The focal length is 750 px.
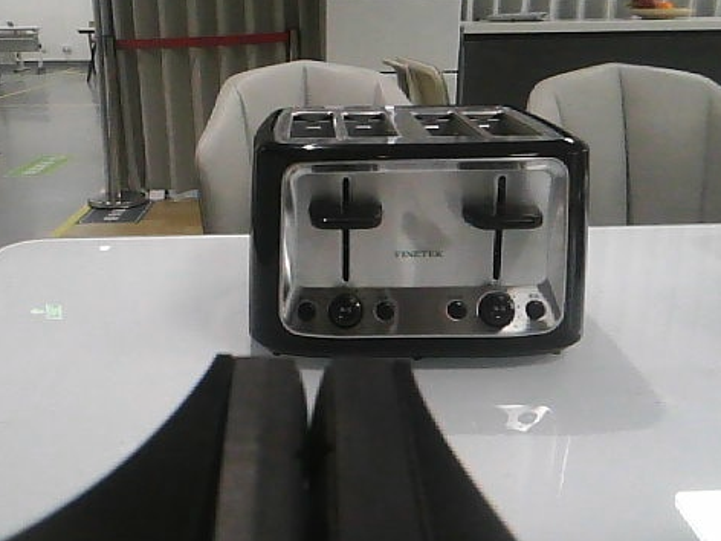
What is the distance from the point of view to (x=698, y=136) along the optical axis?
1468mm

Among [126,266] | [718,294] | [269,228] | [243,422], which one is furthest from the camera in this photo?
[126,266]

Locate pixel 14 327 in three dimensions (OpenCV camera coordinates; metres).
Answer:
(-0.310, 0.051, 0.659)

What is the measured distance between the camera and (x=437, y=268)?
1.902 ft

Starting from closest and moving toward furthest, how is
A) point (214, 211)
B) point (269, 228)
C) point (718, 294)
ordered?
point (269, 228) → point (718, 294) → point (214, 211)

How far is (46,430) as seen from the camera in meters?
0.50

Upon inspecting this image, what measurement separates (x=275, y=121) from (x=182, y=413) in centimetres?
60.4

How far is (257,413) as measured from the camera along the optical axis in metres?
0.10

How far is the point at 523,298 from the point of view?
1.934 ft

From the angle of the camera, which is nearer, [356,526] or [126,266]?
[356,526]

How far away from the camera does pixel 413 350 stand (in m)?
0.59

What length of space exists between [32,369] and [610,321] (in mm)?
497

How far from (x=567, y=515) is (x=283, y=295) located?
0.840 feet

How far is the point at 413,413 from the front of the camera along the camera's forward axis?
0.342ft

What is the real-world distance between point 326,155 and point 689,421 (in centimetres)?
31.1

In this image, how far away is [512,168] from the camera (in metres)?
0.56

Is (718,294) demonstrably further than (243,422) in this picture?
Yes

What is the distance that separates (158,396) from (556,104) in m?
1.13

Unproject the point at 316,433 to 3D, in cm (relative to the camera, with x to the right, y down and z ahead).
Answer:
(-0.6, 2.2, 10.2)

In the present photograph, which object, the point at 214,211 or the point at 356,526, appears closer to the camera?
the point at 356,526

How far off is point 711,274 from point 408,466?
2.700ft

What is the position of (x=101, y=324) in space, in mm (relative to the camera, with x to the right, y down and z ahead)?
(-233, 49, 666)

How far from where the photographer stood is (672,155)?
1.48 meters
